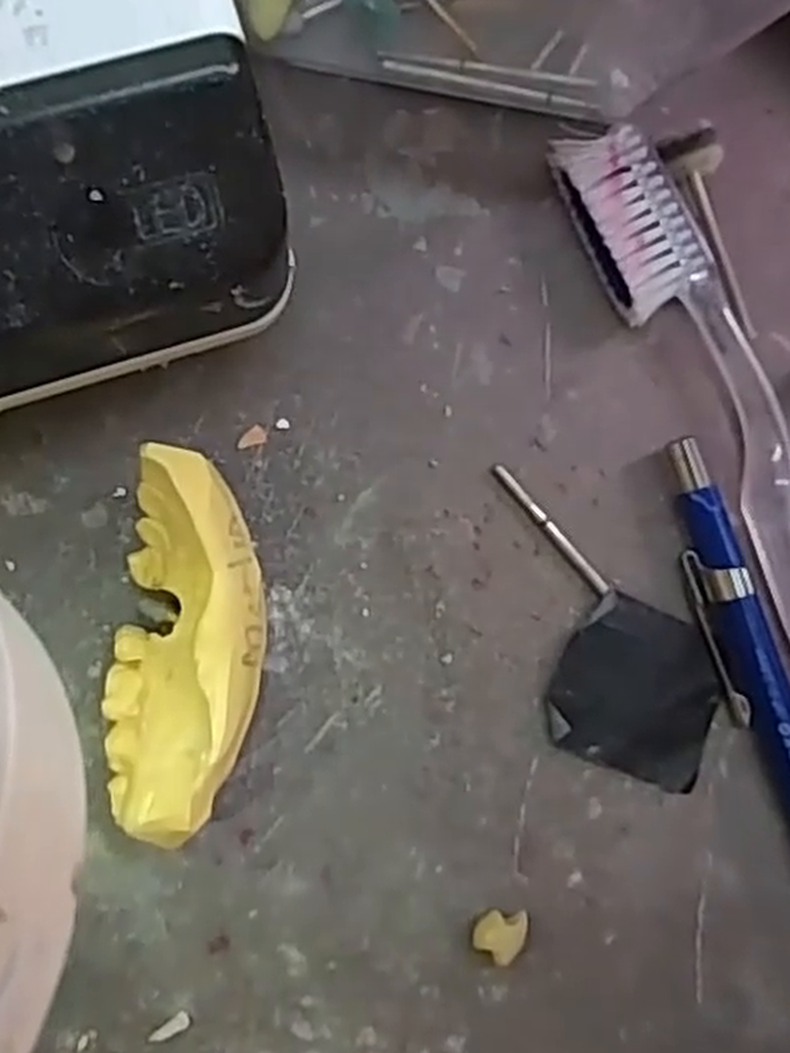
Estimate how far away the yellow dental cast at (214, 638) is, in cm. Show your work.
Edges: (204, 455), (145, 843)
True size ≈ 7.0 cm
Size in the image = sqrt((204 - 145)^2 + (843 - 455)^2) = 392 px
Focal length ≈ 970 px
Distance from the camera = focal length * true size / size in the image = 970 * 7.0 / 392 = 17.3 cm
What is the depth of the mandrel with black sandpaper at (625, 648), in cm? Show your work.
Edges: (494, 466), (688, 792)
True size ≈ 7.6 cm
Size in the image = sqrt((688 - 494)^2 + (792 - 466)^2) = 379 px
Distance from the camera = focal length * true size / size in the image = 970 * 7.6 / 379 = 19.5 cm
